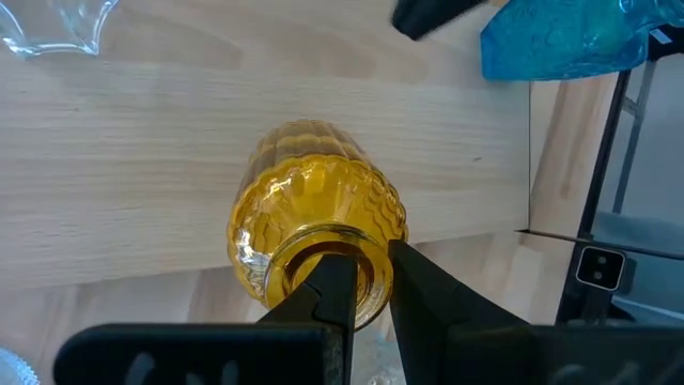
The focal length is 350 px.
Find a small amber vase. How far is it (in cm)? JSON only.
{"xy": [316, 208], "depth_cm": 10.2}
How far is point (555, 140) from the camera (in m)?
0.398
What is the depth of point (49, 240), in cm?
18.6
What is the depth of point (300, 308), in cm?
6.3
